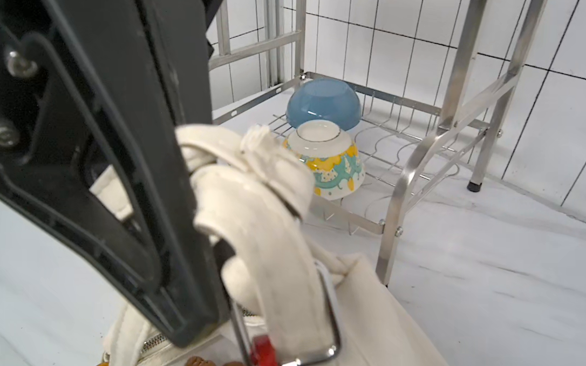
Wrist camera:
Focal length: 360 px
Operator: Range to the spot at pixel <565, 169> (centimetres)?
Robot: I'd say 51.7 centimetres.
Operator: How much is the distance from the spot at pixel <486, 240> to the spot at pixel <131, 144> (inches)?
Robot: About 18.8 inches, straight-line.
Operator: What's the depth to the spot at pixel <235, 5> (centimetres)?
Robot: Roughly 76.3 centimetres from the viewpoint.
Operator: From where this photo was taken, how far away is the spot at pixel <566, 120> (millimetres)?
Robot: It's roughly 498 millimetres from the lens.
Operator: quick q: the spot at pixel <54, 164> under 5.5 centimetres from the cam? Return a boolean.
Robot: False
